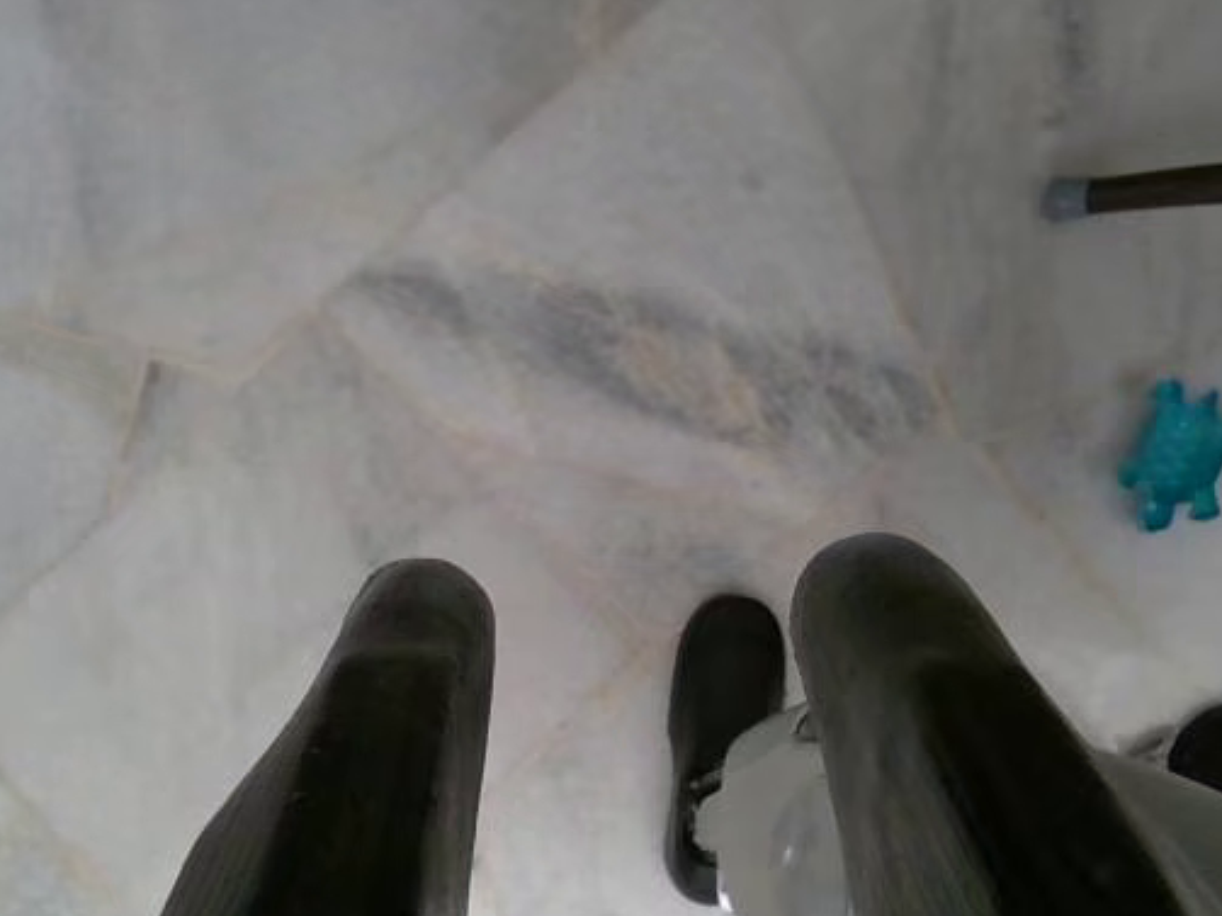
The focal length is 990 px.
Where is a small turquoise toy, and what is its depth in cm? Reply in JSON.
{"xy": [1186, 443], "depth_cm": 61.3}
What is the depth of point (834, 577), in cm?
10.1
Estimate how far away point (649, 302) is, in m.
0.641
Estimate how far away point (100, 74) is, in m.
0.652
